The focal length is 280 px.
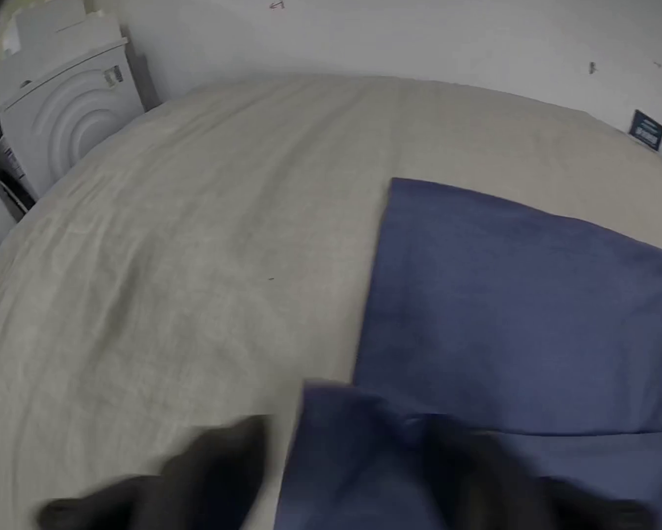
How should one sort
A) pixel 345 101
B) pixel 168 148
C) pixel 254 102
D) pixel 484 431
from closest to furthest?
pixel 484 431, pixel 168 148, pixel 345 101, pixel 254 102

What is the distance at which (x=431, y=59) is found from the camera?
658mm

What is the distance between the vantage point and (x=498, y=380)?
0.380 ft

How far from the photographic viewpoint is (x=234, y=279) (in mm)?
179

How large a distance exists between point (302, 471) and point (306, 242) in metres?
0.142

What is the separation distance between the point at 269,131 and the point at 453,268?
315 millimetres

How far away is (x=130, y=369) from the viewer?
0.466 feet

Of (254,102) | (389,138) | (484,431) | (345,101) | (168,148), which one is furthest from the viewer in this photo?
(254,102)

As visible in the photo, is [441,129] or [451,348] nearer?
[451,348]

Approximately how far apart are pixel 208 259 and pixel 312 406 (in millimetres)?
132

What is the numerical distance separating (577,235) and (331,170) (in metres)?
0.232

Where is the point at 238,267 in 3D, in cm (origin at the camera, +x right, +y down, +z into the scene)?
(-6.4, 0.1, 18.6)

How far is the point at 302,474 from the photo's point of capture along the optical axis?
0.324ft

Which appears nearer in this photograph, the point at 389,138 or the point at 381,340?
the point at 381,340

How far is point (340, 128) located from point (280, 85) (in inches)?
17.07

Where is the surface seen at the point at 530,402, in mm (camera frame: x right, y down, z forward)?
(102, 68, 105)

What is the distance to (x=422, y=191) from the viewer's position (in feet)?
0.718

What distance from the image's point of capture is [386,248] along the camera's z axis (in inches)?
7.08

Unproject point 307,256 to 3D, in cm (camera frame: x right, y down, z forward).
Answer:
(-1.6, -0.6, 18.5)

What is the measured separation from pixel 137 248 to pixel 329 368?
0.210 m

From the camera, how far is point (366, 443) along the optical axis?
105 mm

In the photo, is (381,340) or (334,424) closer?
(334,424)

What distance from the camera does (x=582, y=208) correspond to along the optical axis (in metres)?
0.205
